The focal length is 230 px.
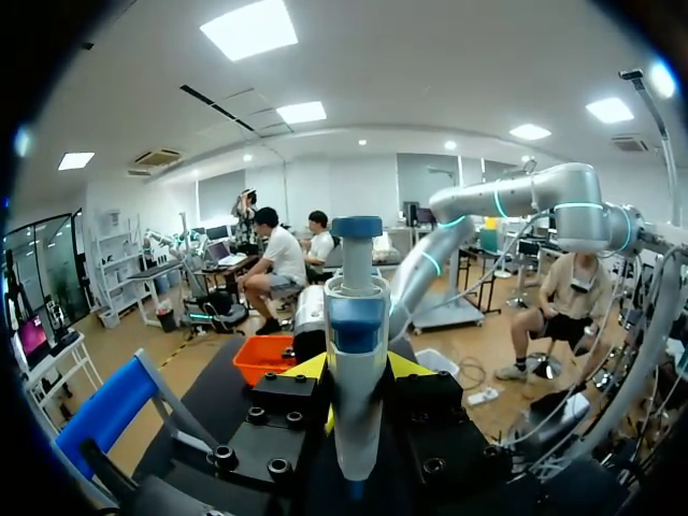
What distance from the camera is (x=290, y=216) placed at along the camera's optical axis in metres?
5.079

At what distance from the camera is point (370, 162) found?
4.875m

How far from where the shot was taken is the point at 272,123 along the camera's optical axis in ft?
8.884

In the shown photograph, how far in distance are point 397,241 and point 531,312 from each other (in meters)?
3.762

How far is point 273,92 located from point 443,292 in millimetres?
3264

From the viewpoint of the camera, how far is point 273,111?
7.607 feet

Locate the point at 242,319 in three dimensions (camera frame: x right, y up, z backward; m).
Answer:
(-0.859, -0.384, -1.560)

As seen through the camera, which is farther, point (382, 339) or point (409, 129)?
point (409, 129)

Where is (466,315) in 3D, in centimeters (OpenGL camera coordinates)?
(117.1, -49.0, -219.1)

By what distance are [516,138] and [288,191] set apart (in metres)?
5.071

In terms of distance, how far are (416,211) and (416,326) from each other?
354.9 cm

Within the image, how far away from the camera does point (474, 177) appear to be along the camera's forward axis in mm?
5071

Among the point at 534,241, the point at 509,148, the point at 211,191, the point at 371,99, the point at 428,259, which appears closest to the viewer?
the point at 428,259

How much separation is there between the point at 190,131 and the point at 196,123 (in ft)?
1.011

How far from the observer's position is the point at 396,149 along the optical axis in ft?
14.991

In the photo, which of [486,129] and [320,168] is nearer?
[486,129]

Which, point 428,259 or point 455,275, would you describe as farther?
point 455,275

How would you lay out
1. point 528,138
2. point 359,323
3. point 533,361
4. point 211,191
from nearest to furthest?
point 359,323
point 533,361
point 528,138
point 211,191

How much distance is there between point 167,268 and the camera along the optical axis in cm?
233.1

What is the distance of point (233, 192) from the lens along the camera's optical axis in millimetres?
4854

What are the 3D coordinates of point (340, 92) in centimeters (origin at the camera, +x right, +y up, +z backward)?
(-17.9, 208.2, -210.2)

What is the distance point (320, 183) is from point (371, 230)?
17.349ft

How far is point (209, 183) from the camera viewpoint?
468.1 centimetres
